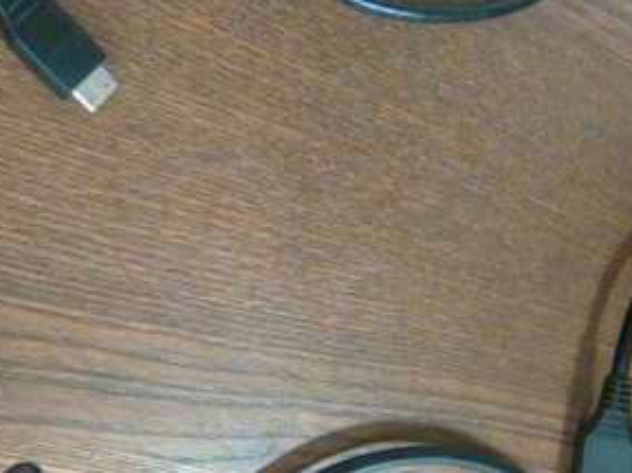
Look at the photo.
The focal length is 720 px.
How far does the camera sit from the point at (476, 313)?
Around 247 mm.
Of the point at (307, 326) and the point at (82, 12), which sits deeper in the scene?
I think the point at (307, 326).
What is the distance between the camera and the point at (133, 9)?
Its depth is about 183 mm.
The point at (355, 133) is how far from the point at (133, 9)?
roughly 75 mm
